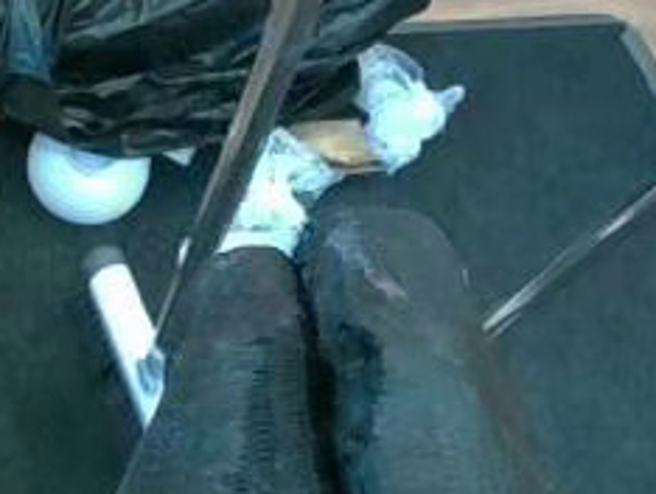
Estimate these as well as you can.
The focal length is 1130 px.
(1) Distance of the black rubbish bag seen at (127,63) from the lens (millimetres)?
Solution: approx. 874 millimetres
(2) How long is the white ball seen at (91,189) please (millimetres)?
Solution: approx. 90 millimetres
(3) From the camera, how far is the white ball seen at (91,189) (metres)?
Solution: approx. 0.897 metres
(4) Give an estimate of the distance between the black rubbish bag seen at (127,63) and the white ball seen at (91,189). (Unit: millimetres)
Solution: approx. 107 millimetres
